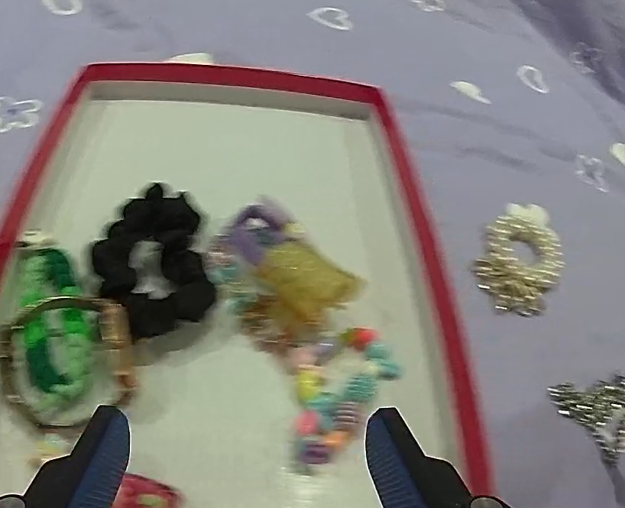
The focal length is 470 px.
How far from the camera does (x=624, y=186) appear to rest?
0.406 m

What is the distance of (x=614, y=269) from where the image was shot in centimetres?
32.1

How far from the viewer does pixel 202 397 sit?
0.186m

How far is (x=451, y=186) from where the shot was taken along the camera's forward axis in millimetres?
320

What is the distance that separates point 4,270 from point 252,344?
0.123 m

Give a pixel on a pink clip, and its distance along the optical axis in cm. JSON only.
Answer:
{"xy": [147, 501], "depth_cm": 14.1}

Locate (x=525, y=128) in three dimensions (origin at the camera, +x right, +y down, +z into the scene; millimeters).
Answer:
(200, -118, 397)

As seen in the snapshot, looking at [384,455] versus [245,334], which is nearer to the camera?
[384,455]

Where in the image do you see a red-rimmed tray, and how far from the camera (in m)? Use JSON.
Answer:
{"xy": [430, 253], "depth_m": 0.238}

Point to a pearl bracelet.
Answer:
[518, 264]

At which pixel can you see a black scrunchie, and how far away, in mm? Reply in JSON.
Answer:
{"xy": [155, 268], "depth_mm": 213}

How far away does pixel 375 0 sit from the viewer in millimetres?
440

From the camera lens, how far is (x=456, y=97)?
38.9cm

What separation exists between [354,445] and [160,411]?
3.26 inches

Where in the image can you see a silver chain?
(602, 413)

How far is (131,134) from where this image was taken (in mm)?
281

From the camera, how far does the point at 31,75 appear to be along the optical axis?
0.284m

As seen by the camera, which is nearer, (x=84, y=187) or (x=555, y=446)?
(x=555, y=446)

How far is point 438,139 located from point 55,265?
0.281m

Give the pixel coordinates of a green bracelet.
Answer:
(52,329)

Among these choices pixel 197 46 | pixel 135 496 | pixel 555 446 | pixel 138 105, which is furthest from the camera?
pixel 197 46

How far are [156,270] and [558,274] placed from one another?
25.4 cm

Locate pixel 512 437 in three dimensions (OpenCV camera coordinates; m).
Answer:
(0.100, 0.086, 0.203)
